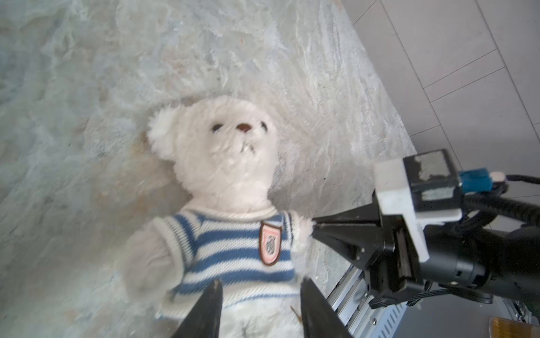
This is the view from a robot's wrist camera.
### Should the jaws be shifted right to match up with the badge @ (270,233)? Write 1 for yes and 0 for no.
1

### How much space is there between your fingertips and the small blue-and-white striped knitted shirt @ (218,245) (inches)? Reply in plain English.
That's about 2.9 inches.

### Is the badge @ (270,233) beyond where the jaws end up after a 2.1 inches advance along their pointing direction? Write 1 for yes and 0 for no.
1

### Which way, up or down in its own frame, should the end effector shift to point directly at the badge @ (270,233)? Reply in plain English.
You'd move down.

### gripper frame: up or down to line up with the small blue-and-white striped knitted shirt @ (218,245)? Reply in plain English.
You'd move down.

